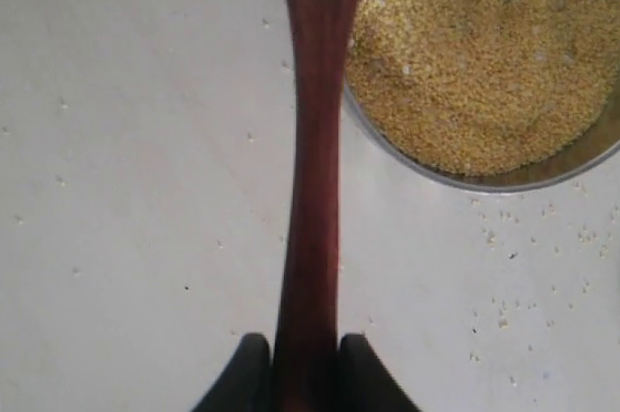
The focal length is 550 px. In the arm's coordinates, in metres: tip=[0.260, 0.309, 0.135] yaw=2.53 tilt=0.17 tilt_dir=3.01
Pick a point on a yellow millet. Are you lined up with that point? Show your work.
Yellow millet: at (479, 80)
Spot straight below the gripper: (303, 374)
Error right in the image ≈ 0.080 m
Error up in the image ≈ 0.063 m
Image right, in the arm's axes = (cos(yaw), sin(yaw)) = (cos(2.53), sin(2.53)) = (-0.819, 0.574)
Image up, in the arm's axes = (-sin(yaw), cos(yaw)) = (-0.574, -0.819)
Move = error right × image right + error up × image up = 0.080 × (-0.819, 0.574) + 0.063 × (-0.574, -0.819) = (-0.102, -0.006) m
New position = tip + move = (0.260, 0.309) + (-0.102, -0.006) = (0.158, 0.303) m
Distance to move = √((-0.102)² + (-0.006)²) = 0.102 m
Lined up (within 0.02 m)? 0.102 ≥ 0.02, so no
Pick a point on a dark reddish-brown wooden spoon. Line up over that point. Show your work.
Dark reddish-brown wooden spoon: at (322, 11)
Spot straight below the gripper: (303, 374)
Error right in the image ≈ 0.002 m
Error up in the image ≈ 0.075 m
Image right, in the arm's axes = (cos(yaw), sin(yaw)) = (cos(2.53), sin(2.53)) = (-0.819, 0.574)
Image up, in the arm's axes = (-sin(yaw), cos(yaw)) = (-0.574, -0.819)
Move = error right × image right + error up × image up = 0.002 × (-0.819, 0.574) + 0.075 × (-0.574, -0.819) = (-0.045, -0.060) m
New position = tip + move = (0.260, 0.309) + (-0.045, -0.060) = (0.215, 0.249) m
Distance to move = √((-0.045)² + (-0.060)²) = 0.075 m
Already lined up (within 0.02 m)? 0.075 ≥ 0.02, so no
